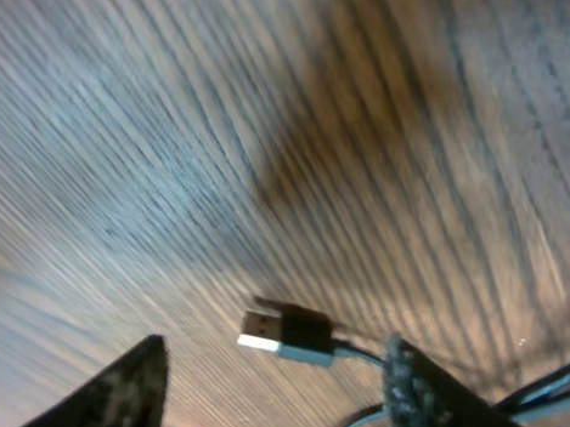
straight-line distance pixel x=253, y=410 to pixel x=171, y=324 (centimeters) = 6.1
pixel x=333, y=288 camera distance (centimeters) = 12.7
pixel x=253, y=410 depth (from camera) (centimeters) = 17.7
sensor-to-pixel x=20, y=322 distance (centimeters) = 16.9
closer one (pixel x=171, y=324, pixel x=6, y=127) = pixel x=6, y=127
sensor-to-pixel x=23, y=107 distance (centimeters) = 10.9
